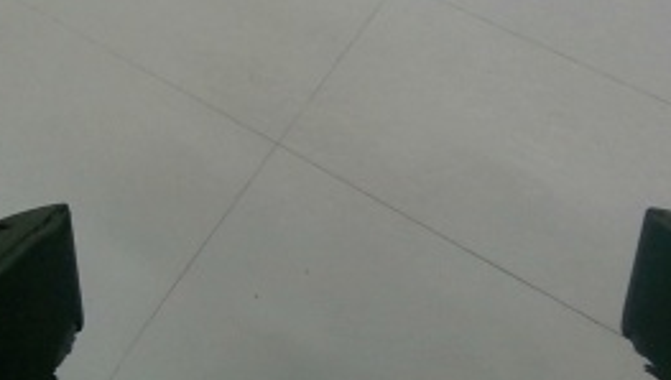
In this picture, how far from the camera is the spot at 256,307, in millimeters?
183 mm
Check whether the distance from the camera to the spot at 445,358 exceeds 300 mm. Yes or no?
no
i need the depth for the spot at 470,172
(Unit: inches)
8.1 in
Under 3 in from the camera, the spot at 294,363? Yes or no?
no
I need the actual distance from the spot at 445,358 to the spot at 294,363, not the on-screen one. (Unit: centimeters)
4.8 cm
